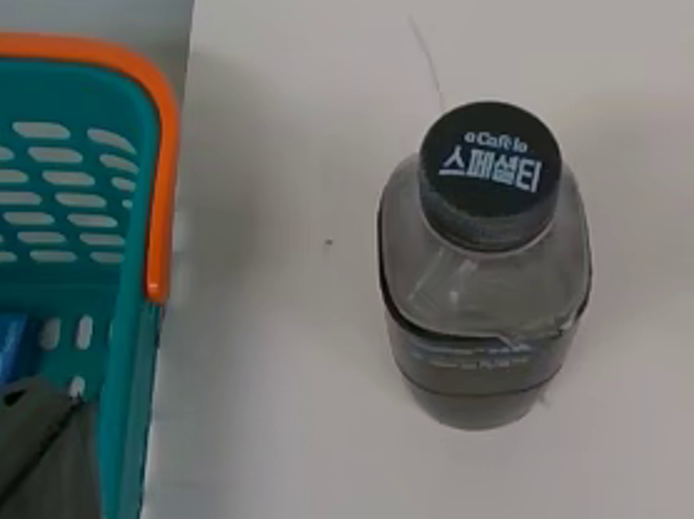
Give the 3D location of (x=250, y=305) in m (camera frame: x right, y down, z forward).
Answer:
(-0.040, 0.020, 0.434)

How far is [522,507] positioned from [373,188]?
16.0cm

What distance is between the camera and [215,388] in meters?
0.42

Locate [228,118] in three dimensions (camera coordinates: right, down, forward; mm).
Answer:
(-53, -65, 476)

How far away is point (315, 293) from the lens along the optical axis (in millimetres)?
434

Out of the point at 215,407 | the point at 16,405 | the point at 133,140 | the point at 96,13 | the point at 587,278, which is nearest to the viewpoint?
the point at 16,405

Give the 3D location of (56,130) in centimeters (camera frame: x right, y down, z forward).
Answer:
(-13.1, -5.8, 48.2)

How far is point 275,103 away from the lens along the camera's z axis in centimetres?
47.8

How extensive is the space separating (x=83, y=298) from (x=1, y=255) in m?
0.05

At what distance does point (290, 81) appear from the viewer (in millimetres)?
482

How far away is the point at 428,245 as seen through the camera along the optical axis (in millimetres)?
276

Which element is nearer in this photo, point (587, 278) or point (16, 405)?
point (16, 405)

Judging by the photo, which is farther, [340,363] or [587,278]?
[340,363]

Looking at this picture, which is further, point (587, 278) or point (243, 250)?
point (243, 250)

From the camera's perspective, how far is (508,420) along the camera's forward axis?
0.39 meters

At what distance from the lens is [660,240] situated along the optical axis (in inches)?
16.91

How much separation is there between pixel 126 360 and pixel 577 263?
0.17 metres

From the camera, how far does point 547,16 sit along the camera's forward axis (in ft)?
1.60

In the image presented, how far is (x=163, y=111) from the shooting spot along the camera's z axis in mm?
407

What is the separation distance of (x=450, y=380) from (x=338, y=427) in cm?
9.3

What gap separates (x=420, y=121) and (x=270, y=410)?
15.4cm

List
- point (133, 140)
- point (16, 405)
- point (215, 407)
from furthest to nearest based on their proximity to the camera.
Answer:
1. point (133, 140)
2. point (215, 407)
3. point (16, 405)

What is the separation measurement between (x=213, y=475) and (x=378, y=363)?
81 millimetres
